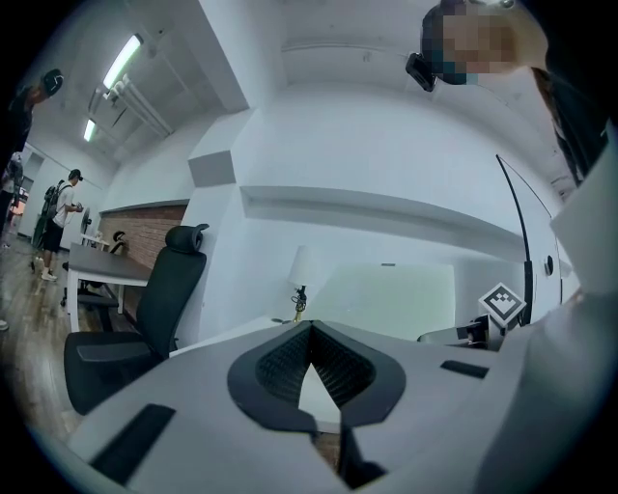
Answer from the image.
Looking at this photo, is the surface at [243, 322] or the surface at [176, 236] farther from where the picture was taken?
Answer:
surface at [243, 322]
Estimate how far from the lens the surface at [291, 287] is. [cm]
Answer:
80.1
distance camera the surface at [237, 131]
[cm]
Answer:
74.0
